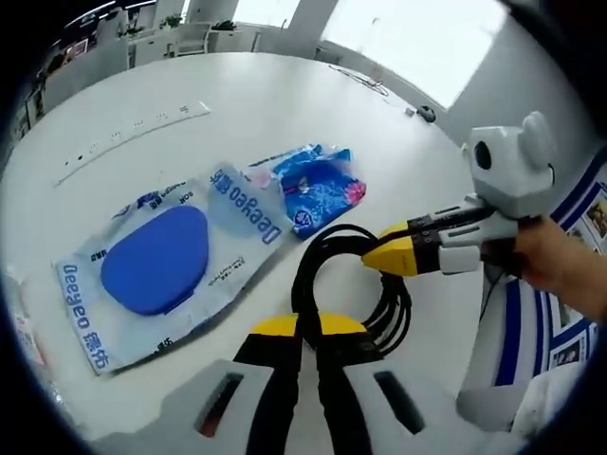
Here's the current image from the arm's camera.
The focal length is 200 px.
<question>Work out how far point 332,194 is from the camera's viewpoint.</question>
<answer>23.4 cm</answer>
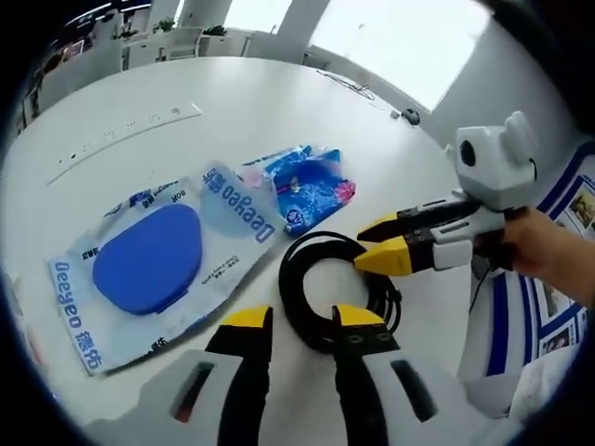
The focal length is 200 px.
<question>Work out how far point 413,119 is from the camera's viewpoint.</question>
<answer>107.3 cm</answer>
